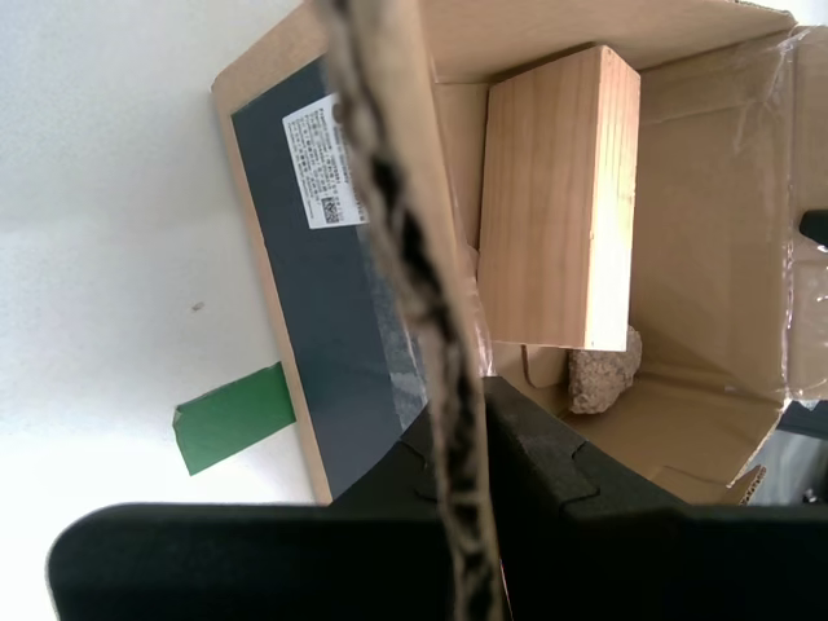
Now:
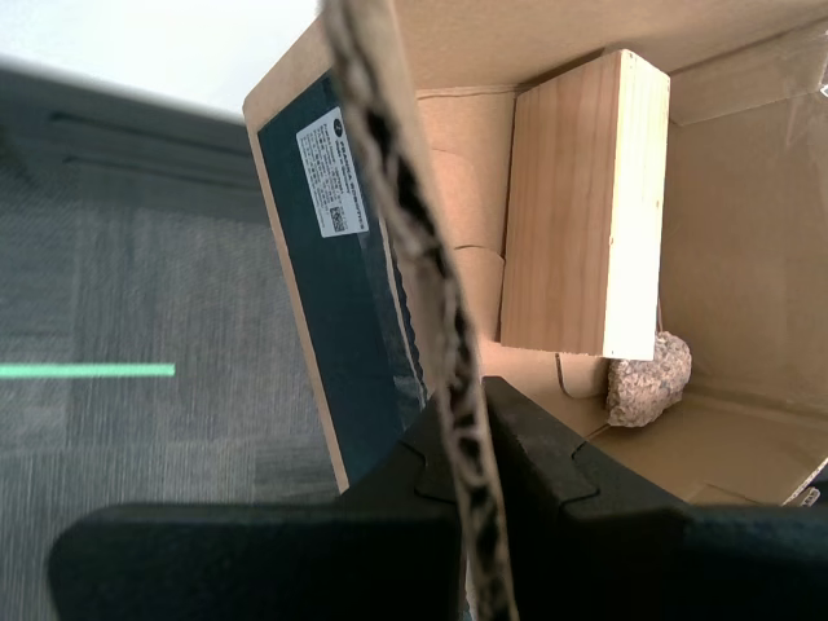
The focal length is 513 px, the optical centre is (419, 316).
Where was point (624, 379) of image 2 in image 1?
[585, 368]
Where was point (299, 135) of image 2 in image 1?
[286, 119]
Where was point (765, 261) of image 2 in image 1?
[714, 257]
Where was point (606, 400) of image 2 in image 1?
[568, 388]
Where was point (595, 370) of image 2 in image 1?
[556, 360]
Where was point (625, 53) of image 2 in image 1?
[604, 50]
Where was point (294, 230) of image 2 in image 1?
[275, 219]
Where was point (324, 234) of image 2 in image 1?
[312, 226]
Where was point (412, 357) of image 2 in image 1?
[414, 354]
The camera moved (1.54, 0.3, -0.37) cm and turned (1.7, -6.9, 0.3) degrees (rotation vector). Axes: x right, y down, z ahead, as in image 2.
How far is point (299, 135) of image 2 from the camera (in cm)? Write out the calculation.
Same point in image 1: (286, 119)
Lens distortion: small
Corrected for the turn = (286, 119) rotated by (-1.7, 6.9, -0.3) degrees = (350, 141)
Parallax in x = 350 - 299 = 51 px
Pixels from centre = 350 - 419 = -69 px
Depth = (focal length * move right - pixels from centre * move ahead) / parallax = (513 * 1.54 - (-69) * (-0.37)) / 51 = (790.02 - 25.53) / 51 = 764.49 / 51 = 15.0 cm
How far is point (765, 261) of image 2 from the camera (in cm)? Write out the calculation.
Same point in image 1: (714, 257)
Lens distortion: small
Corrected for the turn = (714, 257) rotated by (-1.7, 6.9, -0.3) degrees = (801, 266)
Parallax in x = 801 - 765 = 36 px
Pixels from centre = 801 - 419 = 382 px
Depth = (focal length * move right - pixels from centre * move ahead) / parallax = (513 * 1.54 - 382 * (-0.37)) / 36 = (790.02 - (-141.34)) / 36 = 931.36 / 36 = 25.9 cm
